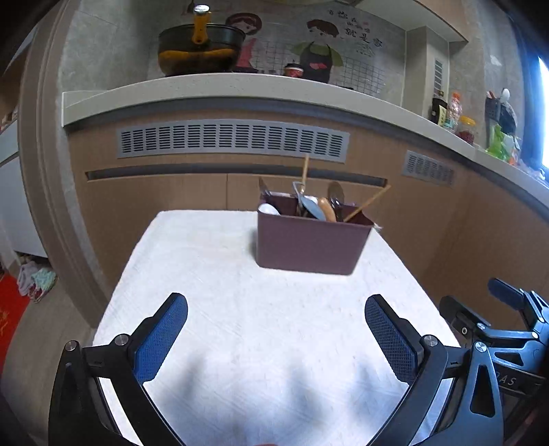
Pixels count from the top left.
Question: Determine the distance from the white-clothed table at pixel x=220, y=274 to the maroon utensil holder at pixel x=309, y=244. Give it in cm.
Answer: 15.2cm

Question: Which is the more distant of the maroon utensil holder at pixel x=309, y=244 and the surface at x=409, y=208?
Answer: The surface at x=409, y=208

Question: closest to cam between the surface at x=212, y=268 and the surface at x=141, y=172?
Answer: The surface at x=212, y=268

